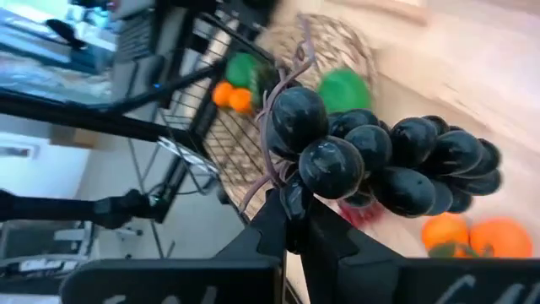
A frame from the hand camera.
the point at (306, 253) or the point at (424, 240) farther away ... point at (424, 240)
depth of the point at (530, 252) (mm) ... 240
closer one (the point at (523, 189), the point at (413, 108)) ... point at (523, 189)
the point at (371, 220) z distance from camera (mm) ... 353
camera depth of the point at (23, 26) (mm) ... 4119
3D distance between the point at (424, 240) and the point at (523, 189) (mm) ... 100
